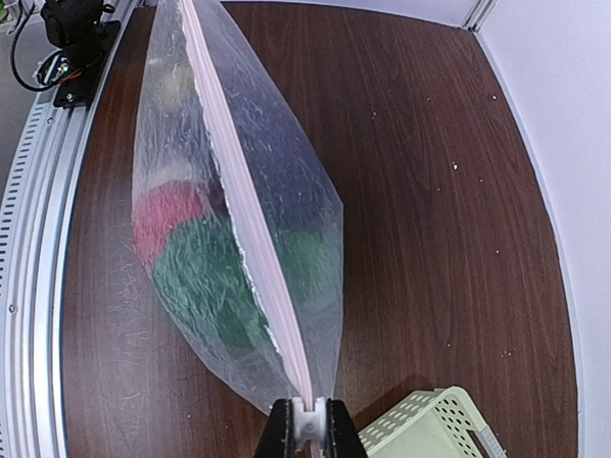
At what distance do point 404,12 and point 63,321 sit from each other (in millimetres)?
816

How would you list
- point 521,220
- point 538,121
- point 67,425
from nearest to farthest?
1. point 67,425
2. point 521,220
3. point 538,121

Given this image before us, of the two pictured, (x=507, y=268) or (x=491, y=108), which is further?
(x=491, y=108)

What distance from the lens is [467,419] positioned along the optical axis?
28.4 centimetres

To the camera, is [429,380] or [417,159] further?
[417,159]

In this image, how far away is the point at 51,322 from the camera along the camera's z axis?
322 mm

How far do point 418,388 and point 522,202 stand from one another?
0.331m

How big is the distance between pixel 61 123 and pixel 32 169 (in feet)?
0.267

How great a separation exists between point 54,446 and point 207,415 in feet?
0.662

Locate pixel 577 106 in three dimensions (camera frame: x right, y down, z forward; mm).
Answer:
(439, -200, 415)

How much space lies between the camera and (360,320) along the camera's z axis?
14.90 inches

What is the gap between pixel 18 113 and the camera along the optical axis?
404 millimetres

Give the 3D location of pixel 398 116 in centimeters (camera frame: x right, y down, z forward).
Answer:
(13.9, -16.8, 48.7)

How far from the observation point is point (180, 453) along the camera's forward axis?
0.987ft

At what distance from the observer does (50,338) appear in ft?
1.037

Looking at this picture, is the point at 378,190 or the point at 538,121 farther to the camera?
the point at 538,121

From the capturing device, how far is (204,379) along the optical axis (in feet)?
1.094

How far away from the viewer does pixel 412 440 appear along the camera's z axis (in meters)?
0.333

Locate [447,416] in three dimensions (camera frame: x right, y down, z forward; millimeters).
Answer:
(154, 205, 319)

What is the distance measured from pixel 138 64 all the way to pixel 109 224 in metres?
0.270

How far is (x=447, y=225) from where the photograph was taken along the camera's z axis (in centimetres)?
43.6

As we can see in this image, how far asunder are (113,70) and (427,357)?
607 millimetres

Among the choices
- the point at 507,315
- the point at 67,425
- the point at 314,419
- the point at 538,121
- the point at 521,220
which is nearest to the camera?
the point at 314,419
